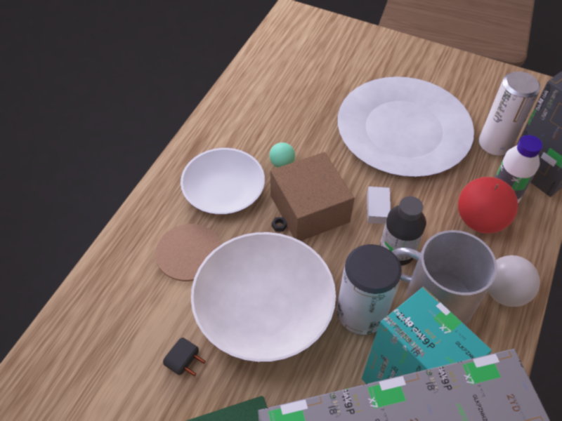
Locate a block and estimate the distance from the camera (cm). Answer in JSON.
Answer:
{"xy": [378, 204], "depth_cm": 88.8}

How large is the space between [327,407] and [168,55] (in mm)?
2202

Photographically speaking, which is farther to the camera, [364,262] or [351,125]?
[351,125]

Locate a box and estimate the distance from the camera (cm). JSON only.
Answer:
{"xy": [311, 196], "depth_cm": 84.2}

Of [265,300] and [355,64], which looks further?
[355,64]

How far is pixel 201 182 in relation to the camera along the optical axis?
0.925m

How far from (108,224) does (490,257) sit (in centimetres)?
52.5

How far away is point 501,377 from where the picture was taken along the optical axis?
1.449 feet

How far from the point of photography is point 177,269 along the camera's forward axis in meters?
0.839

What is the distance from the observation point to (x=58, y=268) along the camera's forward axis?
187.2 cm

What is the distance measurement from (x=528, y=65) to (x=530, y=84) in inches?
67.96

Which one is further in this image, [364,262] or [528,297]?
[528,297]

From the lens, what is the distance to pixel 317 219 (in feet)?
2.772

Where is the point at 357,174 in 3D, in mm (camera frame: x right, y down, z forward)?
(119, -56, 944)

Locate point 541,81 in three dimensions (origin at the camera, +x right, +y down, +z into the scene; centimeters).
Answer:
(45.5, -22.5, 106.8)

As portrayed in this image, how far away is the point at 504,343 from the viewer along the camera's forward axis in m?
0.785

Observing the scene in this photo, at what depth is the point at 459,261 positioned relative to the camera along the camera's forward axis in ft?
2.637

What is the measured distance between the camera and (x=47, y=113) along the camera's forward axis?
2250 mm

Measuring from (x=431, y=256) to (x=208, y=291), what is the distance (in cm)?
29.4
